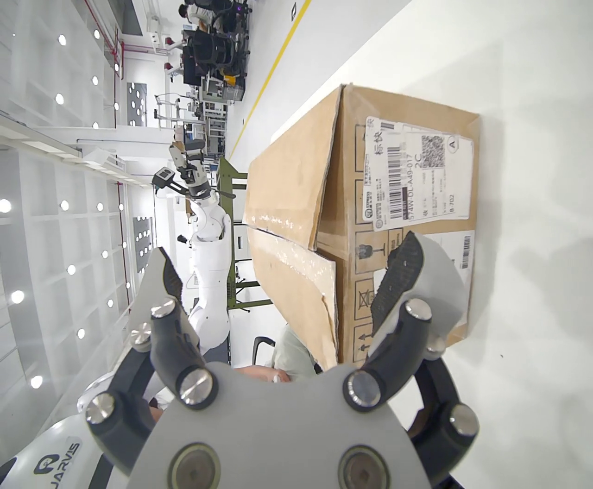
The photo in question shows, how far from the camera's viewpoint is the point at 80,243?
16.474ft

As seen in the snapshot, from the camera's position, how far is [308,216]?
166 millimetres

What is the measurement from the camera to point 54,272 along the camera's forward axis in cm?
419.5

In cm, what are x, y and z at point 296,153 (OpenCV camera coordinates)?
(0.5, -7.6, 20.7)

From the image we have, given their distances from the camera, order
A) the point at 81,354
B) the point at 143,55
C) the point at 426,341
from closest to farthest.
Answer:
the point at 426,341
the point at 81,354
the point at 143,55

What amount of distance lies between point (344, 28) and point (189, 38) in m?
2.95

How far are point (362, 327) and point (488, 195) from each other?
17.9 cm

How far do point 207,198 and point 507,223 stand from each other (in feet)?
1.90

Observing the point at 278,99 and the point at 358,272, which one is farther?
the point at 278,99

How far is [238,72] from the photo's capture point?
3.37m

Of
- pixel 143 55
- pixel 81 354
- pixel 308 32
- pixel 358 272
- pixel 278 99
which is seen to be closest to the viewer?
pixel 358 272

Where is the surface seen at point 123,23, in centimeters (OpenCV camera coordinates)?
(-431.6, -550.9, 514.2)

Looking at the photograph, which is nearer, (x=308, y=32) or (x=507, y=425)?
(x=507, y=425)

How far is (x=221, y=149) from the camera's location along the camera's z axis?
5.29 metres

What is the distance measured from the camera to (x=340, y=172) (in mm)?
155

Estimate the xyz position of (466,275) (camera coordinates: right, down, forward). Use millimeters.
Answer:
(183, 42, 219)

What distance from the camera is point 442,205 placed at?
18.9 cm

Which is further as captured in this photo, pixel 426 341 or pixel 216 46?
pixel 216 46

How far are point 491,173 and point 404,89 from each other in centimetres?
16.0

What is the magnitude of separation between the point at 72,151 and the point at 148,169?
6.230ft

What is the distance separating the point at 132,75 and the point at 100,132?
6.317ft

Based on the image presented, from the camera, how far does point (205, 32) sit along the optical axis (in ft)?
9.86

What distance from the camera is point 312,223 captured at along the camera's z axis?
0.16 metres
